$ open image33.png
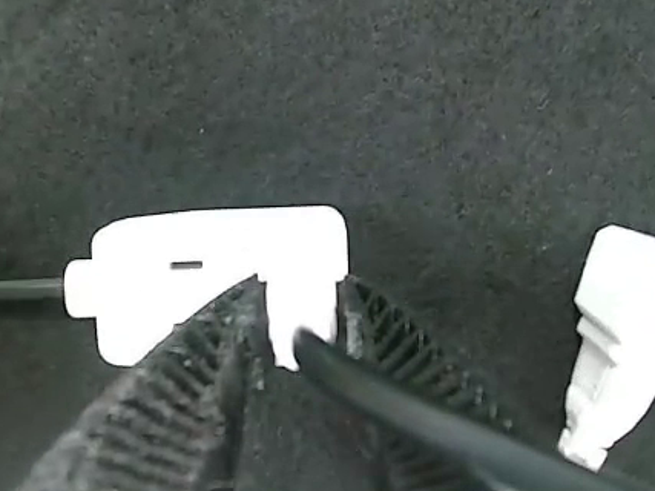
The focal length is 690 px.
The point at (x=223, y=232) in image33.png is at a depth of 13.3 cm.
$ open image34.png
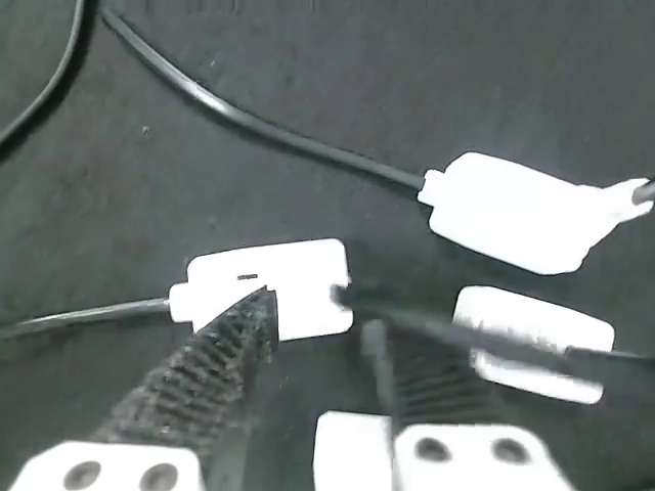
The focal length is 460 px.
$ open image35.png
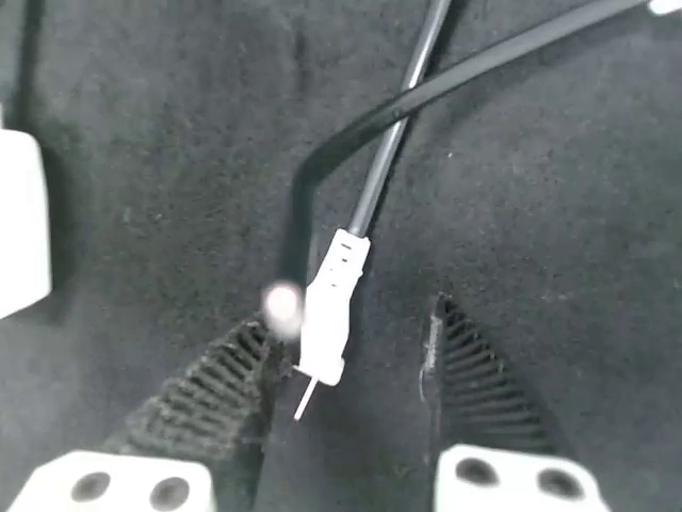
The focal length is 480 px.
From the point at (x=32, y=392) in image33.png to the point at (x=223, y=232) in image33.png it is 5.6 cm.
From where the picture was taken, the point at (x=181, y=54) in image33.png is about 14.7 cm away.
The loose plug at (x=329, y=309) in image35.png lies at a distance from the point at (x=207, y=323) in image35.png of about 3.6 cm.
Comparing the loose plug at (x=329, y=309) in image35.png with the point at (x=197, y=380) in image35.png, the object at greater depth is the loose plug at (x=329, y=309) in image35.png.
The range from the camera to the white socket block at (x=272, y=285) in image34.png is 13.6 cm.
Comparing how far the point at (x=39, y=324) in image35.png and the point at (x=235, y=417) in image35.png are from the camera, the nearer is the point at (x=235, y=417) in image35.png.
